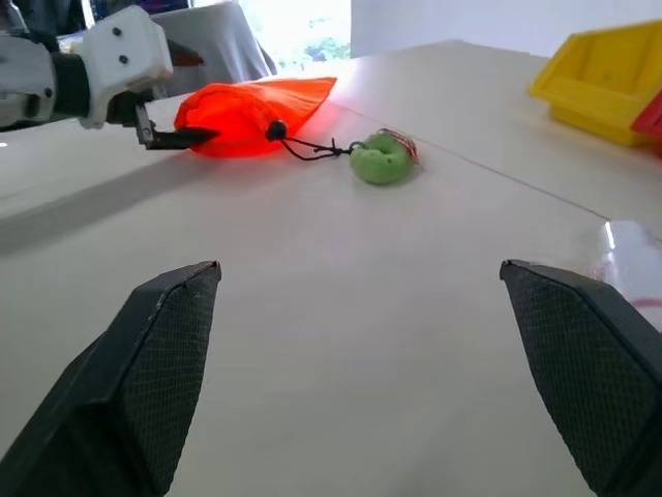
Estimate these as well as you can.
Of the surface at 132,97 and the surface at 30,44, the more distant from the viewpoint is the surface at 132,97.
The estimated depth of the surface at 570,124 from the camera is 41 cm.
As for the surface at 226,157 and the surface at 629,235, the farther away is the surface at 226,157.
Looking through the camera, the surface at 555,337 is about 8 cm away.
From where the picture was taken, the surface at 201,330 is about 9 cm away.
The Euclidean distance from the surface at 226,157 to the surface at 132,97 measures 10 cm.
